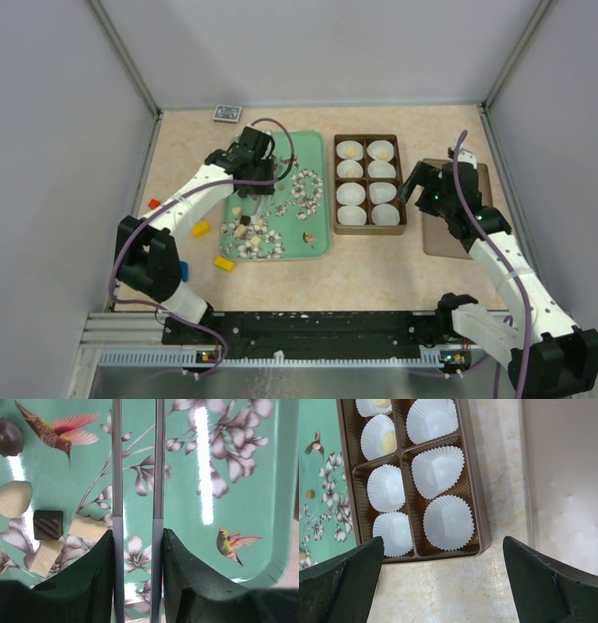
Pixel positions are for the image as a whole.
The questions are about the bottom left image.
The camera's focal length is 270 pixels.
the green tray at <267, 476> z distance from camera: 26.8 cm
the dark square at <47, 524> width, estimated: 2.6 cm
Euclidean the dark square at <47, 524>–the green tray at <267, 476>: 22.1 cm
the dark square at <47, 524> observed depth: 24.1 cm
